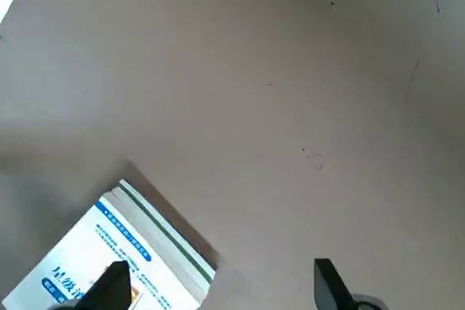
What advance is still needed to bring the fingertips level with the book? 0.195 m
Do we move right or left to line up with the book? left
